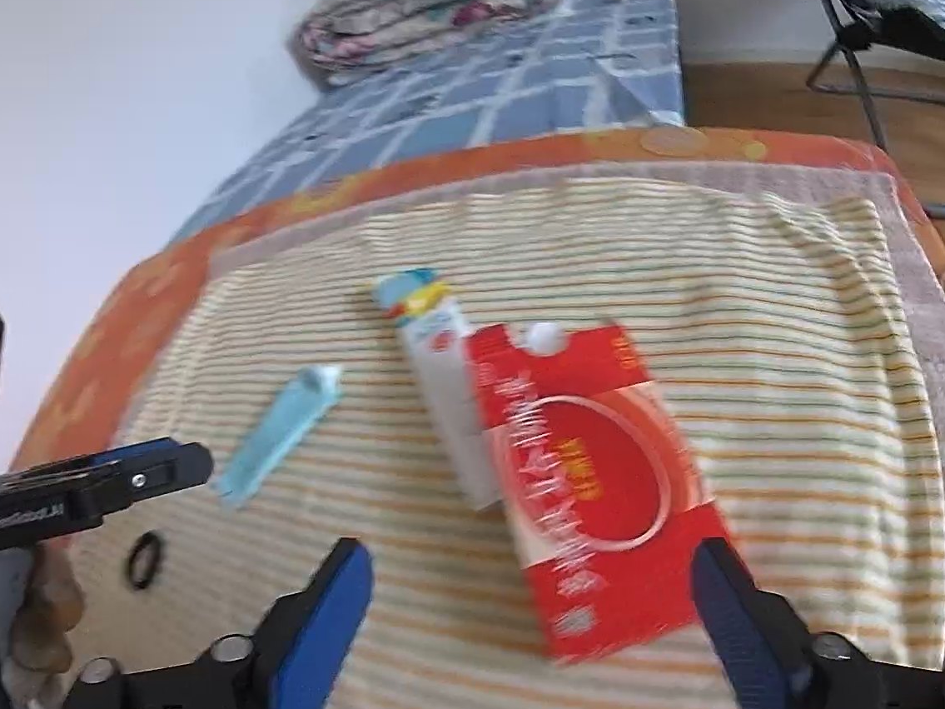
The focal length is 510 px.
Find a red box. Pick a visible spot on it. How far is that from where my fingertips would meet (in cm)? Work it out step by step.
Where the fingertips would meet: at (535, 550), depth: about 12.9 cm
Red box: at (609, 510), depth: about 18.4 cm
Forward = object depth - fingertip depth = 18.4 - 12.9 = 5.5 cm
Right of the fingertips: about 2.7 cm
Down from the fingertips: about 0.1 cm
Total distance = sqrt(forward^2 + right^2 + down^2) = sqrt(5.5^2 + 2.7^2 + 0.1^2) = 6.1 cm
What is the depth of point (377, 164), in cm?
60.9
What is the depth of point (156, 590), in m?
0.248
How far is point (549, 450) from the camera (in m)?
0.201
